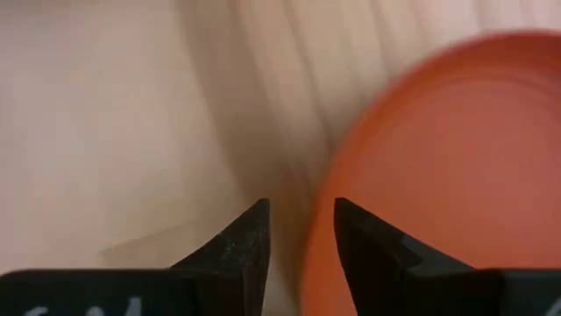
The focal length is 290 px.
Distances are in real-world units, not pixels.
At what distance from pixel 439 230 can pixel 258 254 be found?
0.321 ft

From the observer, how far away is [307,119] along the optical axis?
0.134 m

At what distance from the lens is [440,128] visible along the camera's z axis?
0.128 m

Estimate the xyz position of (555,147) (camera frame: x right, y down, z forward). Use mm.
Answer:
(136, -6, 139)

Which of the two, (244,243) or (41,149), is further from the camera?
(41,149)

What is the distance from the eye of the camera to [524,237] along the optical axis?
0.457 ft

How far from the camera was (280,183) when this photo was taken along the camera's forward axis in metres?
0.133

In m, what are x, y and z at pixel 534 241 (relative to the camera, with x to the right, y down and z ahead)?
(0.127, 0.041, 0.140)

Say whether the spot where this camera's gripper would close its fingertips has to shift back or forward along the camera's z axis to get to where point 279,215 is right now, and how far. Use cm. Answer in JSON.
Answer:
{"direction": "forward", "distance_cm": 2.3}

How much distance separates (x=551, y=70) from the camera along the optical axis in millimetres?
131

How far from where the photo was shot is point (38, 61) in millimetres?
115

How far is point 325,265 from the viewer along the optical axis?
0.121 metres

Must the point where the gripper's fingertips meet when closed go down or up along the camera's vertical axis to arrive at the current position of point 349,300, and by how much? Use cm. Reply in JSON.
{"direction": "down", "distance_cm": 4.4}

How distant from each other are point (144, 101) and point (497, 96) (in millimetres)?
160

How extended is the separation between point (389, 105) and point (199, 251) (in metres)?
0.098

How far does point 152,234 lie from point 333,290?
0.082 meters

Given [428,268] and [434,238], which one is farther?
[434,238]

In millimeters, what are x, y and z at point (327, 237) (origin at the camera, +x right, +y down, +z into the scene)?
(21, 33, 121)

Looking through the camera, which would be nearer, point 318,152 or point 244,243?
point 244,243

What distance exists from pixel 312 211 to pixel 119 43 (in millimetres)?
111

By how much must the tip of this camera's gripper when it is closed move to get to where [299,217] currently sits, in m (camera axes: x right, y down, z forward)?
(-0.001, 0.009, 0.025)

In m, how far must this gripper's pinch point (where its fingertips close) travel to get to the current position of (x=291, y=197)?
0.025

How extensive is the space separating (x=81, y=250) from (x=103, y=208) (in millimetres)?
20

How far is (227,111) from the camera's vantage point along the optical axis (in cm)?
12.8

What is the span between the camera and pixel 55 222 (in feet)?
0.386
